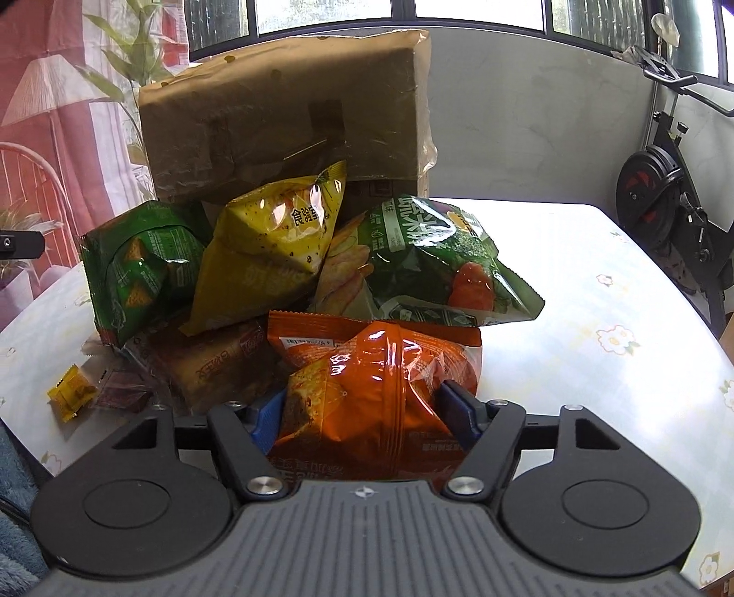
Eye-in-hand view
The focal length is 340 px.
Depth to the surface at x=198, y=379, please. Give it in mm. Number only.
186
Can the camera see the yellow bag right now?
yep
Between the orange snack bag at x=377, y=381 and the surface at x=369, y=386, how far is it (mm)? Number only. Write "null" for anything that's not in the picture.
3
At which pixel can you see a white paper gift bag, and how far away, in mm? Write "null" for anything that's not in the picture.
null
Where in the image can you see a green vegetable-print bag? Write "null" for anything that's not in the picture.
x=441, y=266
